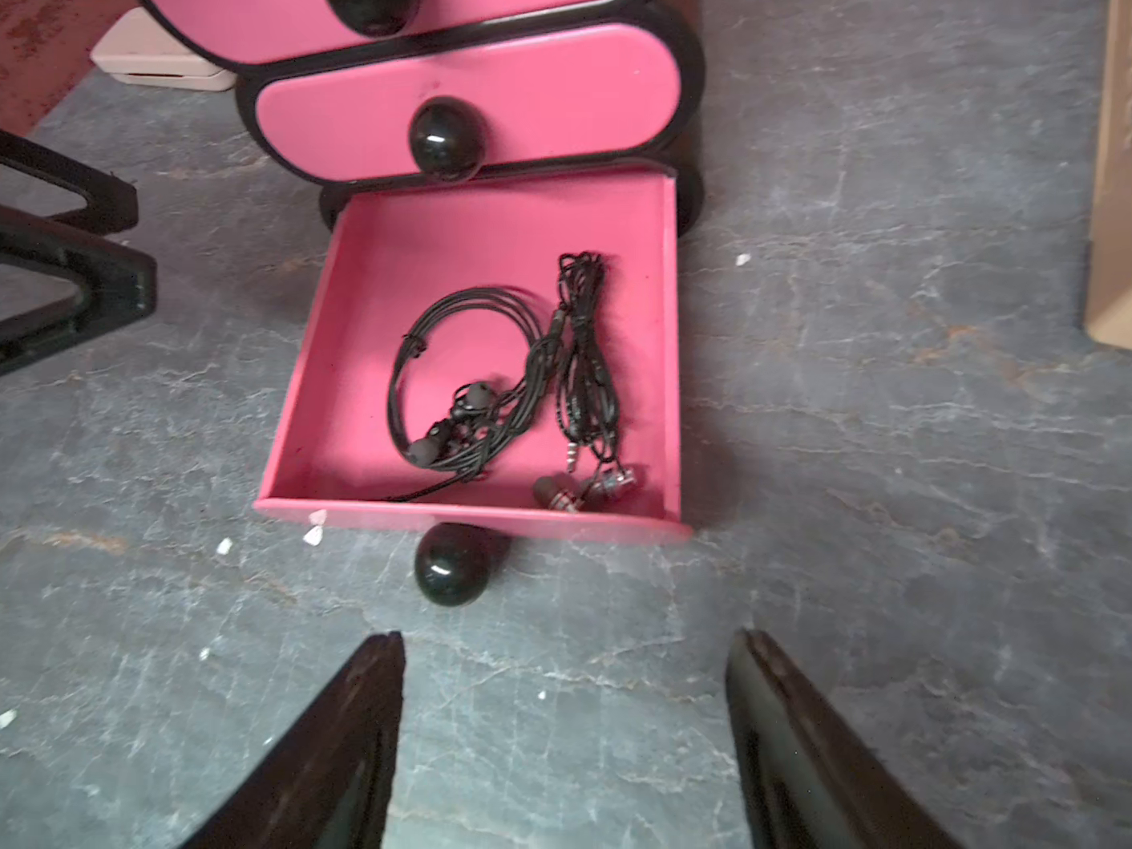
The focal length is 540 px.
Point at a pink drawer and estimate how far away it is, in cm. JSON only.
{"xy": [591, 92], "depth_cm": 20.4}
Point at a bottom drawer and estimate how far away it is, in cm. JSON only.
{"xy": [419, 245], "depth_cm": 30.1}
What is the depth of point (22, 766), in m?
0.235
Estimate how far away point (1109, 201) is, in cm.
22.3
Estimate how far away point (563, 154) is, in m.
0.230
